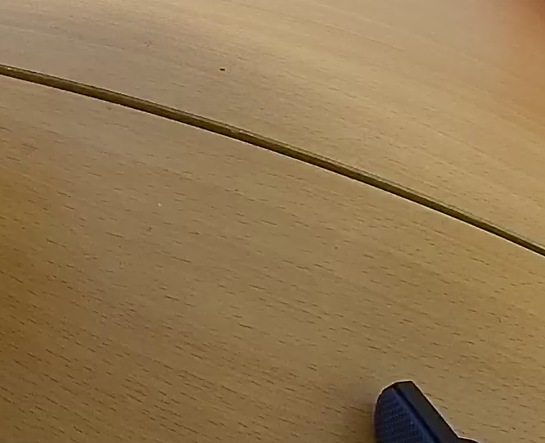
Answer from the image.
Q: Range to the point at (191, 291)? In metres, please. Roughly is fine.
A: approximately 0.14 m
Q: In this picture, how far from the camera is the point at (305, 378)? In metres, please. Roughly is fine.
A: approximately 0.13 m
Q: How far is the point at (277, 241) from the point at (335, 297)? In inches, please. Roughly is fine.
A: approximately 1 in
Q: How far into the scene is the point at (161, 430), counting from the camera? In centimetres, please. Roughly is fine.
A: approximately 12 cm
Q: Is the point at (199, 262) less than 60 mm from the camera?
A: no
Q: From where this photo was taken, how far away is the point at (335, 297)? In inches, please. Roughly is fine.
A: approximately 6 in
